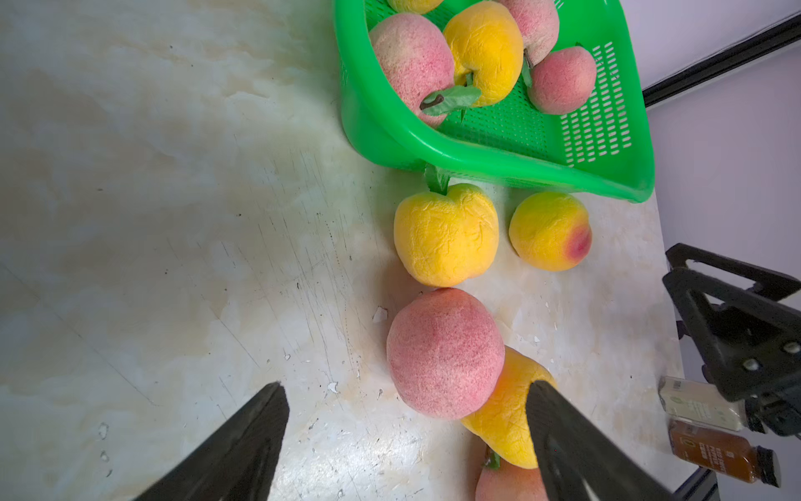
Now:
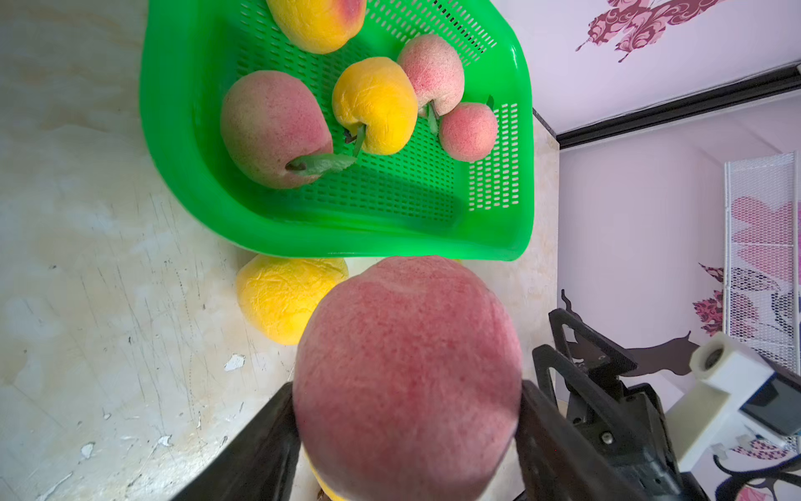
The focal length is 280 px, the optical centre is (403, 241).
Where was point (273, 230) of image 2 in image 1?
[445, 137]
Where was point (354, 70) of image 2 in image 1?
[461, 17]
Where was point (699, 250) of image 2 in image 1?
out of view
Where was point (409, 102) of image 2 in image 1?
[517, 37]
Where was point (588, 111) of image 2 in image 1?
[673, 58]
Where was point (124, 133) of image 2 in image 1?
[278, 98]
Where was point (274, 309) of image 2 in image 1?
[431, 240]
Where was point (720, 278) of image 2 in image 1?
out of view
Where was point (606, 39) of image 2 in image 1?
out of view
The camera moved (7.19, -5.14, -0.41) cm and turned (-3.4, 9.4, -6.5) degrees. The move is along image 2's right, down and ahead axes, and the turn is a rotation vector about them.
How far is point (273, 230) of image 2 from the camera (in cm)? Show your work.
Match in image 1: (445, 137)
Lens distortion: small
Without the rotation = (445, 137) rotated by (3.4, -9.4, 6.5) degrees = (412, 122)
Shift in x = 412 − 273 = 139 px
Pixels from centre = 412 − 403 = 9 px
Depth = (focal length × move right − pixels from centre × move ahead) / shift = (280 × 7.19 − 9 × (-0.41)) / 139 = (2013.2 − (-3.69)) / 139 = 2016.89 / 139 = 14.5 cm
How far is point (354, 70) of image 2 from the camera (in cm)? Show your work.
Match in image 1: (461, 17)
Lens distortion: small, but non-square pixels can throw off triangulation
Estimated depth ≈ 23.3 cm
